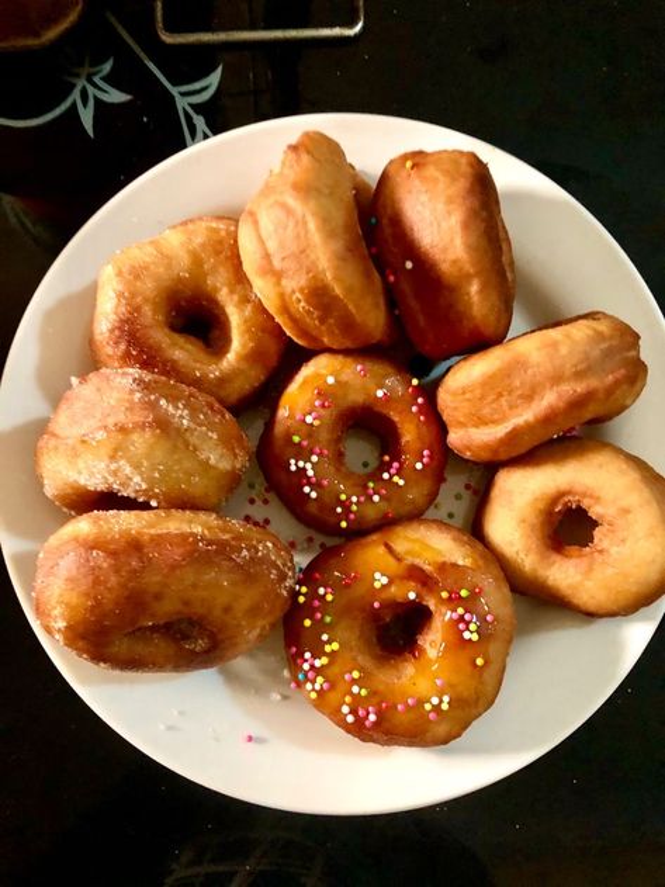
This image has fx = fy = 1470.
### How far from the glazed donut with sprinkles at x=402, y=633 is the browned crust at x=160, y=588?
approx 0.116 metres

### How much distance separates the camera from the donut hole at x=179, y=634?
0.494 metres or so.

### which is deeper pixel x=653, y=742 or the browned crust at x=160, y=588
It's pixel x=653, y=742.

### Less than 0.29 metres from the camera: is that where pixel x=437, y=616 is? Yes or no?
no

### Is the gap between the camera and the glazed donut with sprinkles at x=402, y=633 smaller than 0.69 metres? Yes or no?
yes

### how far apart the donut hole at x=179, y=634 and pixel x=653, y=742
Estimated: 0.206 metres.

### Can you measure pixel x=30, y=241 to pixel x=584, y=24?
I get 0.243 metres.

